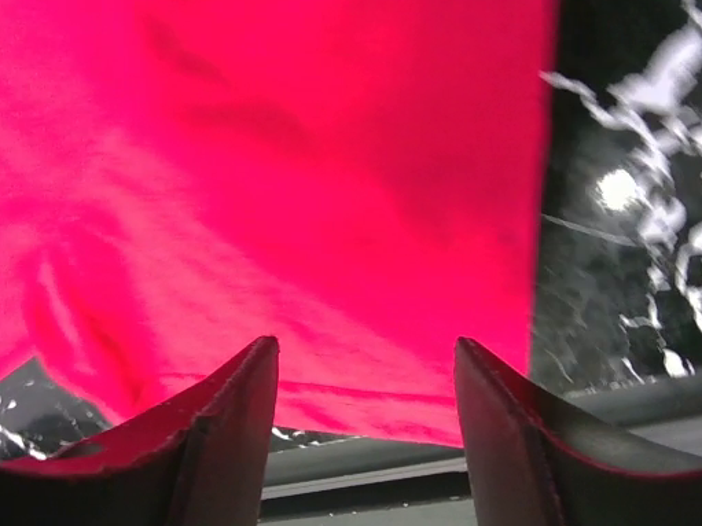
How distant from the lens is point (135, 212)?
17.4cm

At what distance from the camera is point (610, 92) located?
12.1 centimetres

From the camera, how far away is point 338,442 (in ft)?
0.715

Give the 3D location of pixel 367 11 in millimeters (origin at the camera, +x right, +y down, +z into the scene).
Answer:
(4, -57, 124)

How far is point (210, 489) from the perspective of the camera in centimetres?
8.8

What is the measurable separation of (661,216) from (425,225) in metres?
0.060

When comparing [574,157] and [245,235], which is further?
[245,235]

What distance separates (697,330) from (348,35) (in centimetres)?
12.4

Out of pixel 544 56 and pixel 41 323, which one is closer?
pixel 544 56

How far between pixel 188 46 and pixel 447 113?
0.223 ft

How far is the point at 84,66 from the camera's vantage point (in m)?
0.151

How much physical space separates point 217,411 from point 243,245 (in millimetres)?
83

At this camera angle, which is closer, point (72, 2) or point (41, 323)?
point (72, 2)

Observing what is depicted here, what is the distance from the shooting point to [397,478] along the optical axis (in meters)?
0.223

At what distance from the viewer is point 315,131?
0.470ft

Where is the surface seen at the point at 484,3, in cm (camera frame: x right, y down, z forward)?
(2.9, -5.6, 11.7)

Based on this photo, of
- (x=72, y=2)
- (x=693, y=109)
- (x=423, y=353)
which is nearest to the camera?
(x=693, y=109)

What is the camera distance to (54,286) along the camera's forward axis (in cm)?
18.7

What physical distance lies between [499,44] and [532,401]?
78mm

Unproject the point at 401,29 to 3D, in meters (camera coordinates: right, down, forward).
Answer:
(0.012, -0.053, 0.124)

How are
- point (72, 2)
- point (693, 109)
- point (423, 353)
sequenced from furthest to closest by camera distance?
point (423, 353) → point (72, 2) → point (693, 109)

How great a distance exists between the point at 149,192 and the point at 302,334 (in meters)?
0.067

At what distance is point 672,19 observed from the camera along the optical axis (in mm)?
111
